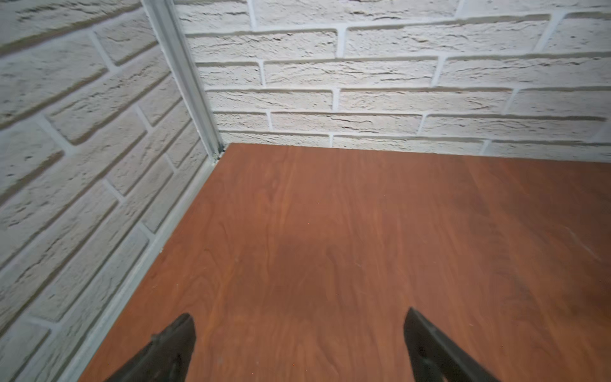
Is the spot at 270,337 less than 10cm out from the lens? Yes or no?
no

what is distance of the spot at 105,117 to the camera
A rough figure will do.
approx. 28cm

Please tell me the depth of the spot at 491,165 as seen from the camera. A rough figure will do.
approx. 41cm

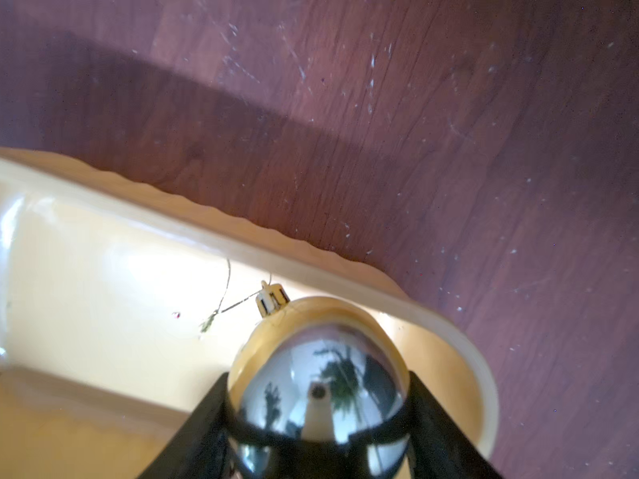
Is the spot at 268,425 less than 3cm out from the lens? Yes or no?
no

what is distance of the spot at 535,295 to the camera
A rough figure will do.
approx. 16cm

Please tell me the depth of the spot at 388,248 as seen from the camera. A rough figure will do.
approx. 15cm

